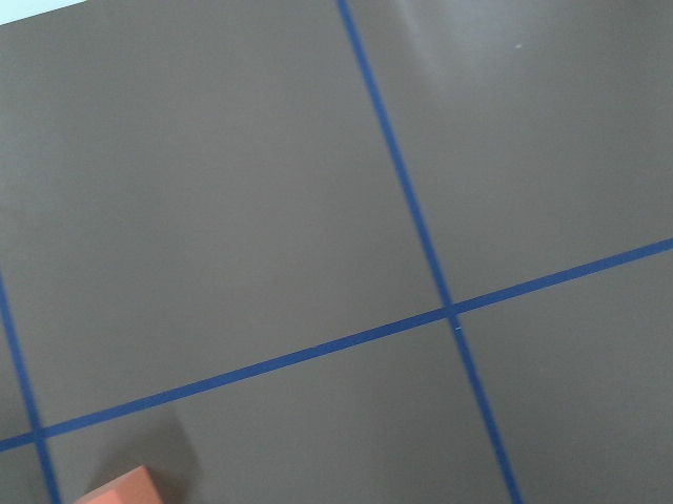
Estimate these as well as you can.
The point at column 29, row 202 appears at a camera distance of 472 mm.
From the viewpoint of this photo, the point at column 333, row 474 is 449 mm away.
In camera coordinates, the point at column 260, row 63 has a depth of 486 mm.
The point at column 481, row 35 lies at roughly 490 mm from the camera.
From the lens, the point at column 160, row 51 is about 487 mm away.
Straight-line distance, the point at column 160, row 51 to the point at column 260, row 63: 101 mm.
